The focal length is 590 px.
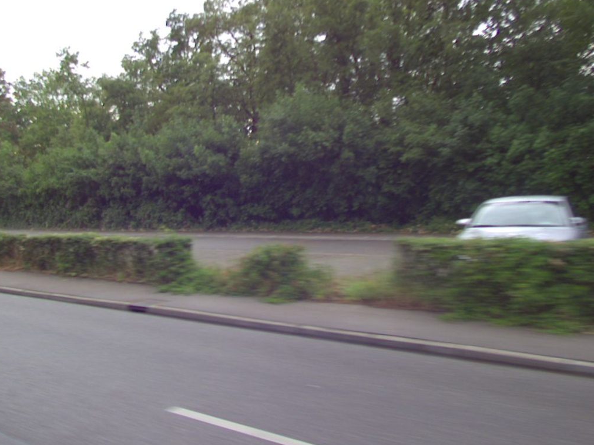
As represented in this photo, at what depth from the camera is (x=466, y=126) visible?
24474 millimetres

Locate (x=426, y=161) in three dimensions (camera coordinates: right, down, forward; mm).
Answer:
(5370, -2491, 25583)

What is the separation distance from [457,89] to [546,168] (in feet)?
29.0

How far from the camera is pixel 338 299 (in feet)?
29.6

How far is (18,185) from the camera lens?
47.9 metres

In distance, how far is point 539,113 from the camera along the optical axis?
24559 mm

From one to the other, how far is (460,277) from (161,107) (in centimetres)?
4705

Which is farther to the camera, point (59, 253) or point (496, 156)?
point (496, 156)

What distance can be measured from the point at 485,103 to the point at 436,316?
18897mm

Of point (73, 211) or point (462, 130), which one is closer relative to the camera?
point (462, 130)

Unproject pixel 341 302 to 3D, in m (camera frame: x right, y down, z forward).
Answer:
(0.63, 1.16, 8.89)

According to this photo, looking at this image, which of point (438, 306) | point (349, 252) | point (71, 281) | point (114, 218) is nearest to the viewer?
point (438, 306)

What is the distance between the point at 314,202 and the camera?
30.0m

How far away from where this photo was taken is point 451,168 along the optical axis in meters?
25.1

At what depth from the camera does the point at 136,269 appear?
11757 millimetres

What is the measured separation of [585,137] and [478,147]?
3.56m

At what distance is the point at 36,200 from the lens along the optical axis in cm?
4484

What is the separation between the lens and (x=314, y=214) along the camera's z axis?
29913 mm

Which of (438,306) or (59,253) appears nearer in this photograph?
(438,306)

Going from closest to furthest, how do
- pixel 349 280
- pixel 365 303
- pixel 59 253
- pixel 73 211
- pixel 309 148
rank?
pixel 365 303, pixel 349 280, pixel 59 253, pixel 309 148, pixel 73 211

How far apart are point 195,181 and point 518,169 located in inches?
659

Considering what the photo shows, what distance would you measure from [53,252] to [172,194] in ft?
68.7

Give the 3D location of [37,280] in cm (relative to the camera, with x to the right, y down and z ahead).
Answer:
(-599, 131, 1293)
